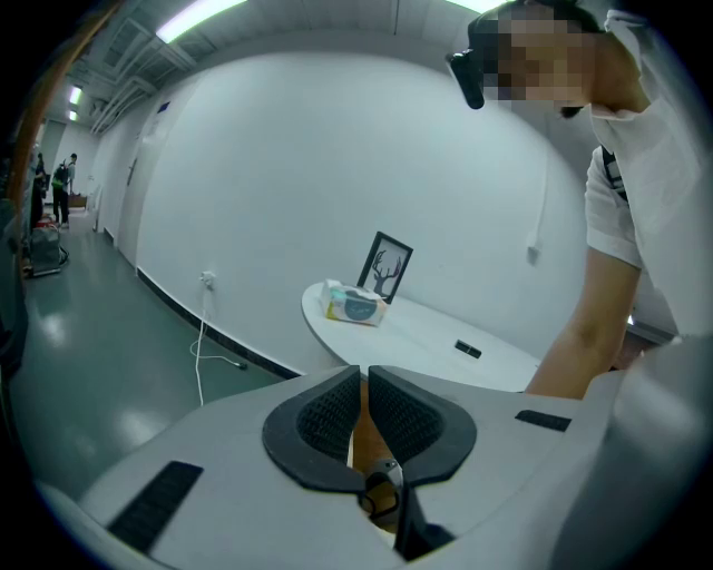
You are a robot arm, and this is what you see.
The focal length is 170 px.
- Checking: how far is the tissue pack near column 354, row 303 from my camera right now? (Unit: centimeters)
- Maybe 31 cm.
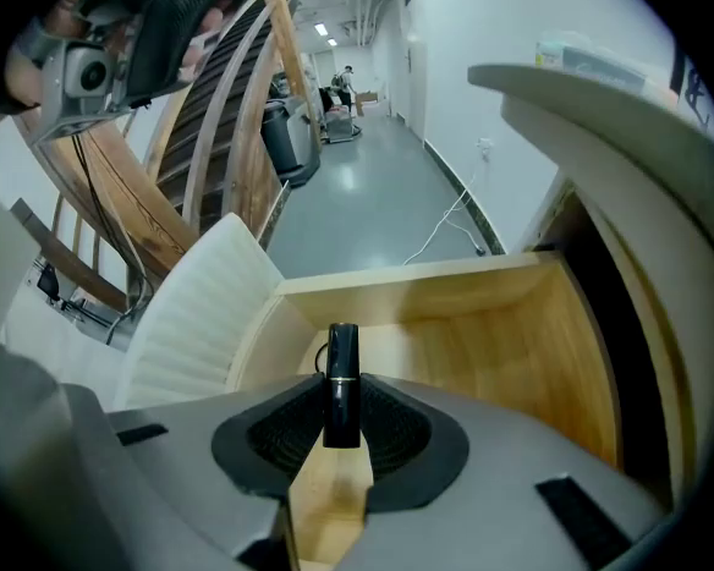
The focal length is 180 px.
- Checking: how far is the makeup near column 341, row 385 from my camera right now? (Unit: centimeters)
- Maybe 11 cm.
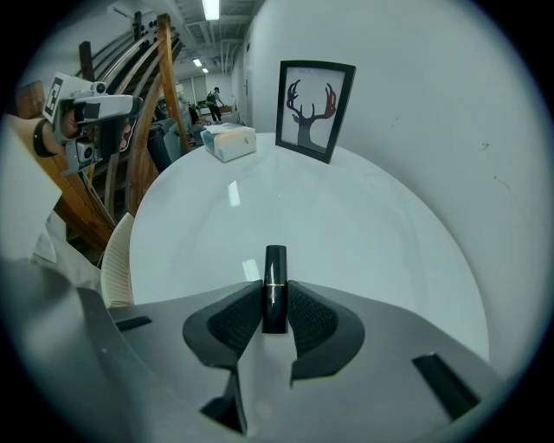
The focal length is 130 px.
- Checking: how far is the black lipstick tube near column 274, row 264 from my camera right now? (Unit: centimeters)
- Maybe 11 cm.
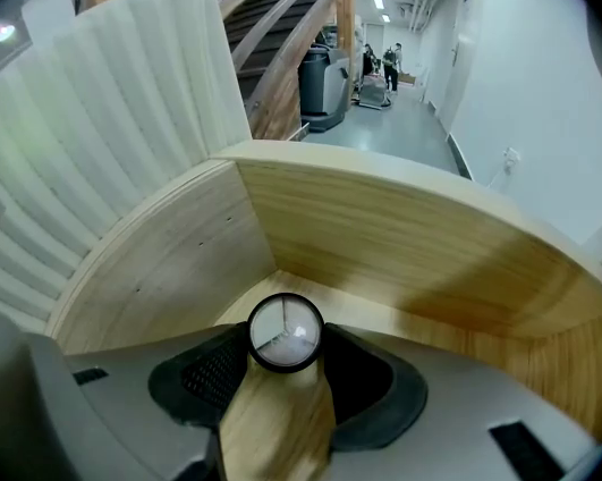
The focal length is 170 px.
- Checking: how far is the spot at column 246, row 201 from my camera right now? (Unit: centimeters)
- Maybe 8 cm.
